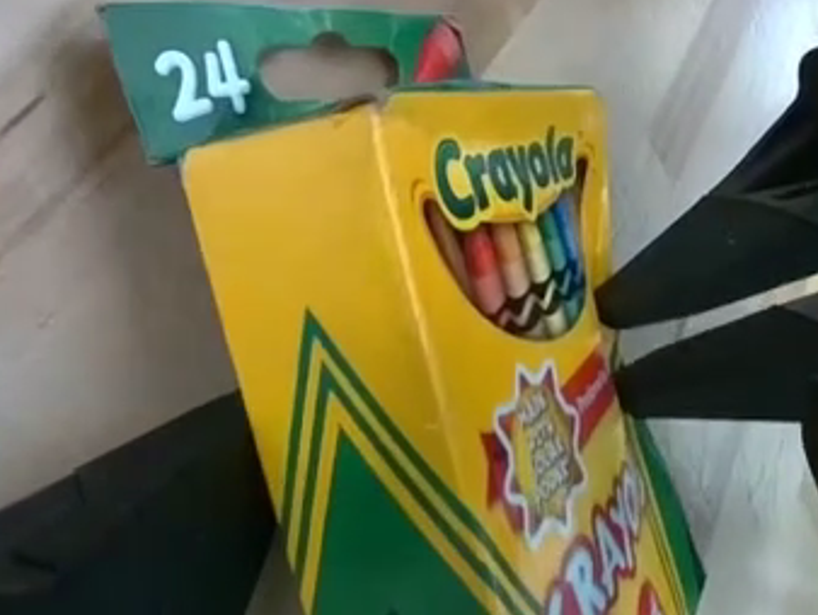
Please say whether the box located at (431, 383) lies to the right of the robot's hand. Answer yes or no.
no
